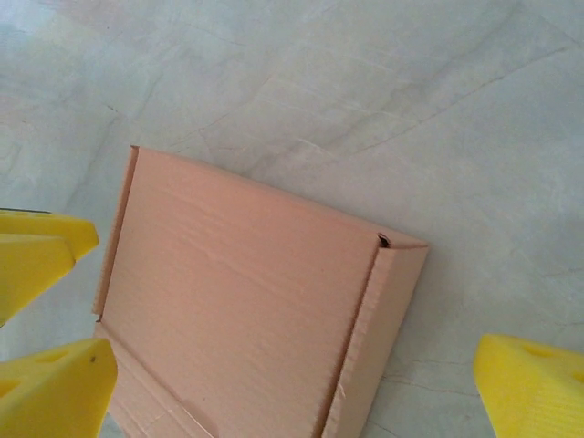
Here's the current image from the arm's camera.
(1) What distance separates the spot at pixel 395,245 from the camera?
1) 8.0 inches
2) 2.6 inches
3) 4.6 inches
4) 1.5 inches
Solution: 3)
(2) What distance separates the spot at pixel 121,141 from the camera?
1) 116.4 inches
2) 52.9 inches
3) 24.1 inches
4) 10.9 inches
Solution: 4)
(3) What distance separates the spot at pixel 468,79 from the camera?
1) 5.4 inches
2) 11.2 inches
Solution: 1)
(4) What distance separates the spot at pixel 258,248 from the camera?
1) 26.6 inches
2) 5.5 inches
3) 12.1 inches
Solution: 2)
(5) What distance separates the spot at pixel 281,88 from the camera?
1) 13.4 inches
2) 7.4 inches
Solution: 2)
